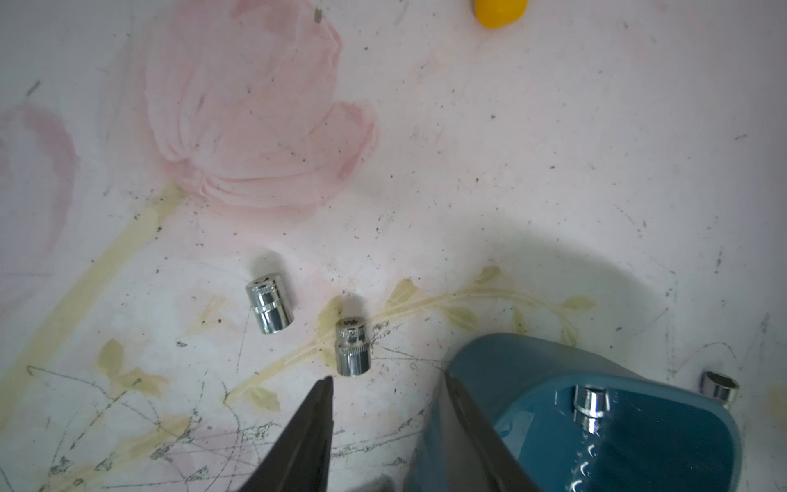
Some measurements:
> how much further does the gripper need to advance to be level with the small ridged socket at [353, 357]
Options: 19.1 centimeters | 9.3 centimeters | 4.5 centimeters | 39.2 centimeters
4.5 centimeters
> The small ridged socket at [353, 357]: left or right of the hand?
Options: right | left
left
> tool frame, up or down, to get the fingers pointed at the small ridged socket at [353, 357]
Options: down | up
down
